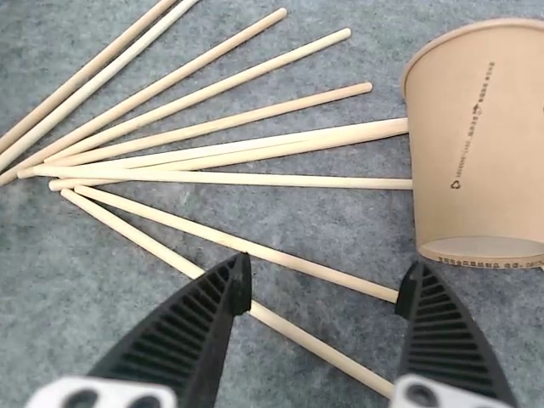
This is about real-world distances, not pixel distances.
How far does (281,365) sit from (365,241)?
2.62 inches

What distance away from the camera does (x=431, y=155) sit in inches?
5.99

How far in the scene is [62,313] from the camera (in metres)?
0.168

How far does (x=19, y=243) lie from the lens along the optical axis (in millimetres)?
182

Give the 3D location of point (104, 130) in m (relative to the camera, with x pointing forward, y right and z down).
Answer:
(0.207, -0.088, -0.037)

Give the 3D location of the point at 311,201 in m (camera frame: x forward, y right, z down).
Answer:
(0.189, 0.021, 0.000)

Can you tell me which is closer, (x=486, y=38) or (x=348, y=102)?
(x=486, y=38)

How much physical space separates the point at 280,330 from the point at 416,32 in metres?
0.195

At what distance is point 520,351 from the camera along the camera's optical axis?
16.1 cm

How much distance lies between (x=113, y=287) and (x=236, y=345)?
0.200 ft

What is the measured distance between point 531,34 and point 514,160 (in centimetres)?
4.7

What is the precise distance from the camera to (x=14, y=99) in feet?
0.696

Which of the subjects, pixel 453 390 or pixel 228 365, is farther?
pixel 228 365

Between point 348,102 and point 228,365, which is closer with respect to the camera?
point 228,365

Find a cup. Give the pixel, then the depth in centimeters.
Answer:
[480, 137], 13.8 centimeters

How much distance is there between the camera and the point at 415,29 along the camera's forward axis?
23.9 centimetres

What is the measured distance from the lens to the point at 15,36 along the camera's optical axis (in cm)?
23.2

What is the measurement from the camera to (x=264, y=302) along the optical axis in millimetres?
169
